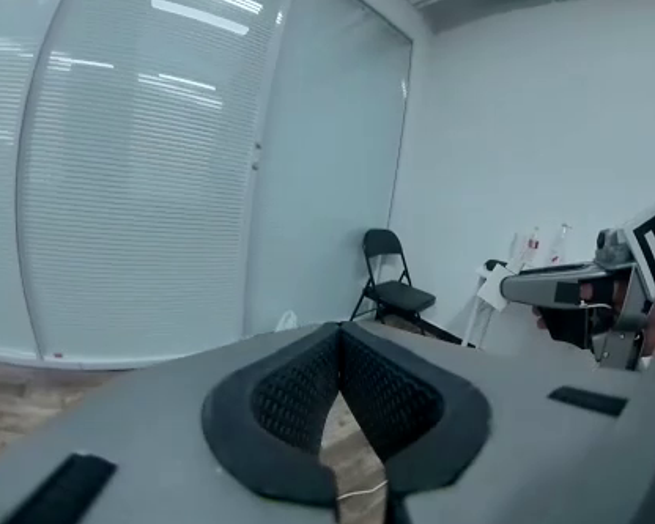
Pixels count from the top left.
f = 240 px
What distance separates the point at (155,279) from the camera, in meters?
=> 1.05 meters
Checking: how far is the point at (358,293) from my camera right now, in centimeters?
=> 192 centimeters
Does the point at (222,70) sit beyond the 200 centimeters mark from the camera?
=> no
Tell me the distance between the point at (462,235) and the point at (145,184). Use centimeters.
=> 196 centimeters
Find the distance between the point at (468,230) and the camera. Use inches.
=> 62 inches
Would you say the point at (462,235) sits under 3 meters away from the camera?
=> yes
